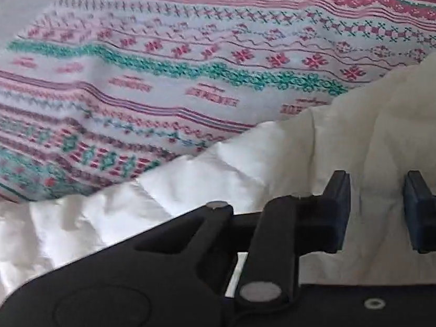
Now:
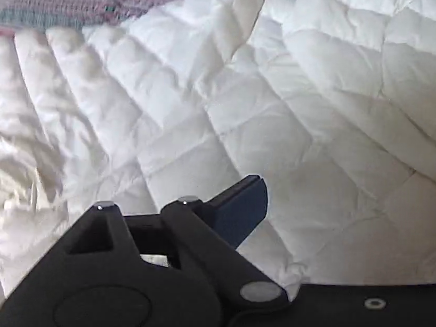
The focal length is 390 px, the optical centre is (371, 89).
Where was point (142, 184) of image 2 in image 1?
out of view
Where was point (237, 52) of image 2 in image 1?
hidden
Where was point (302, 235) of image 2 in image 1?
out of view
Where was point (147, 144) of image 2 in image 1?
out of view
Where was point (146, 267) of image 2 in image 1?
on the gripper
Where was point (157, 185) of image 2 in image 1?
out of view
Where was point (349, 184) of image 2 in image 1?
out of view
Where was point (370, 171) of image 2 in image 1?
out of view
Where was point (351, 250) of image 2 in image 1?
out of view
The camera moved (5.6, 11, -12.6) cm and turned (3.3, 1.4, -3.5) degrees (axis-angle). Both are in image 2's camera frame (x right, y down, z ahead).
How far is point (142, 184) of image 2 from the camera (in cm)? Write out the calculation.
Same point in image 1: out of view, so can't triangulate
Depth by eye ≈ 16.7 cm
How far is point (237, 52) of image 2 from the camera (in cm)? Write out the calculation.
Same point in image 1: hidden, so can't triangulate
Depth by eye ≈ 26.0 cm
